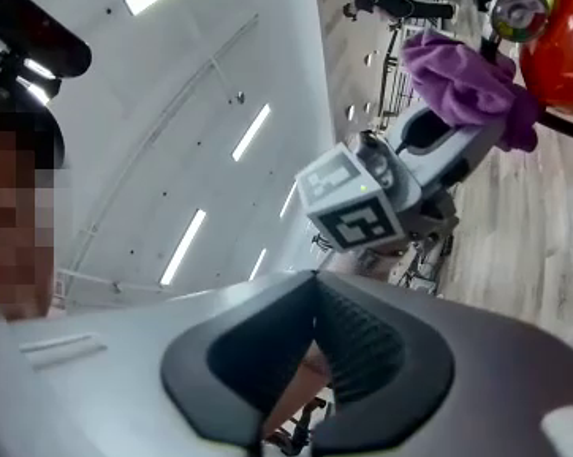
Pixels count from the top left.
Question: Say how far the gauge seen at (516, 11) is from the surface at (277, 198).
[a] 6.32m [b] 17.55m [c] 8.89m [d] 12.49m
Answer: a

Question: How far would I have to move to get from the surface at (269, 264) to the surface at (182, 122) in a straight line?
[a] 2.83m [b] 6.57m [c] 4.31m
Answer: c

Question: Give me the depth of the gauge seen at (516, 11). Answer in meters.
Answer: 0.06m

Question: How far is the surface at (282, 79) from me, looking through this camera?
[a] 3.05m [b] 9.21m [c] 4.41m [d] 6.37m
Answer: c

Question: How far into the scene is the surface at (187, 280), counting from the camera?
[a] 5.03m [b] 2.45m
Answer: a

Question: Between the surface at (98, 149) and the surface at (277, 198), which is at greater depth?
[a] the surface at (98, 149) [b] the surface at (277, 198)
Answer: b

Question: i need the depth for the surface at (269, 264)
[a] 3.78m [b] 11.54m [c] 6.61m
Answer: c

